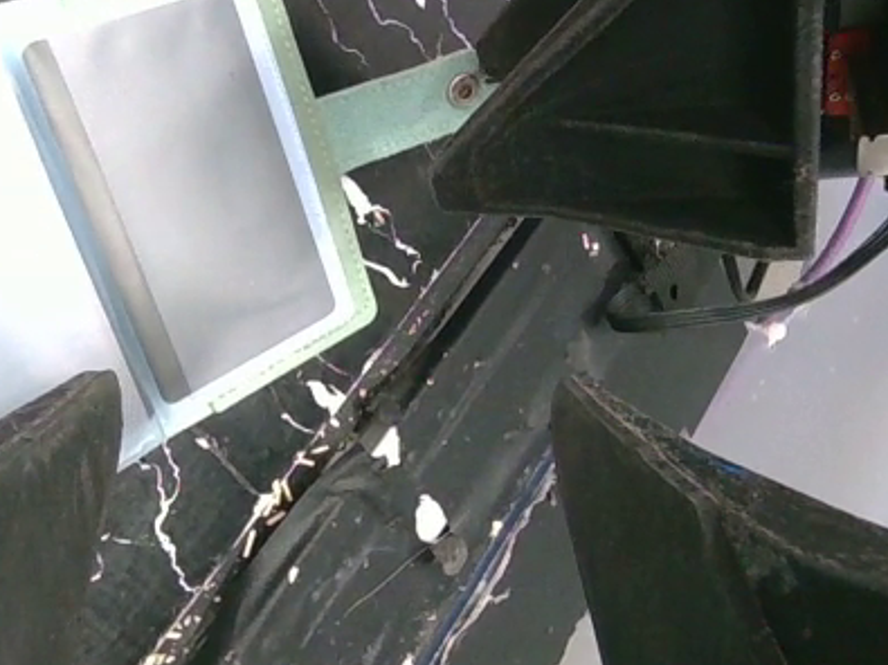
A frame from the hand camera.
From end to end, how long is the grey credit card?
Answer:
3.4 inches
